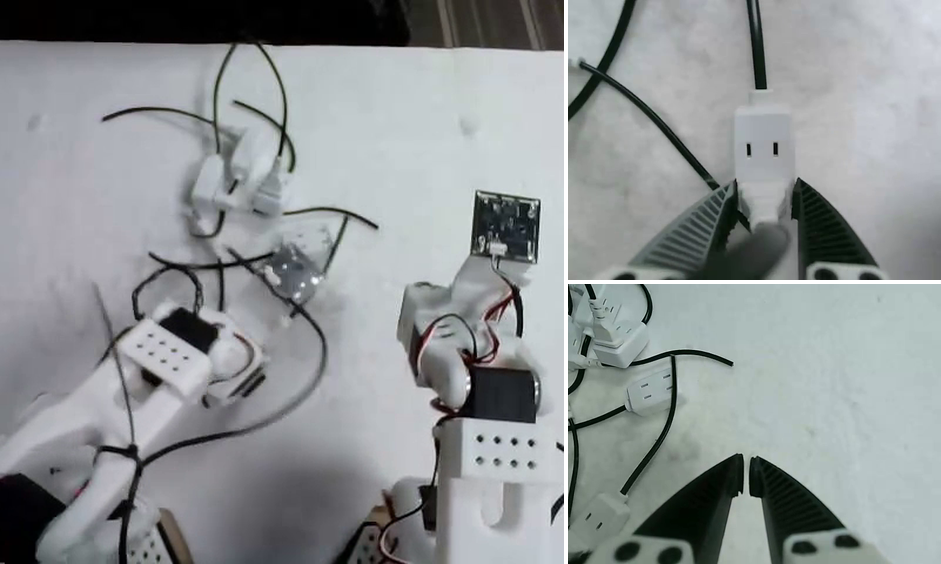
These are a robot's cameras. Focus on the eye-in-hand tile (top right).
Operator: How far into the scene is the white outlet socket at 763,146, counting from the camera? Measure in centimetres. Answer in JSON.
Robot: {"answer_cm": 11.8}
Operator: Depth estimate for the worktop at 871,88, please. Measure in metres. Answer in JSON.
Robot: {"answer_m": 0.132}
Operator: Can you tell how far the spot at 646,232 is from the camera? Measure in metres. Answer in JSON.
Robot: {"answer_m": 0.155}
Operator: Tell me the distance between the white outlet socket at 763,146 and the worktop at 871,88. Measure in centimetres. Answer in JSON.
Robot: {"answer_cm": 6.3}
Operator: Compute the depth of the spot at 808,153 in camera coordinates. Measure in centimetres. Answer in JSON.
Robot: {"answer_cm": 13.9}
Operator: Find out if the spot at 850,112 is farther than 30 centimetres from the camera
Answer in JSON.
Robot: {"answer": false}
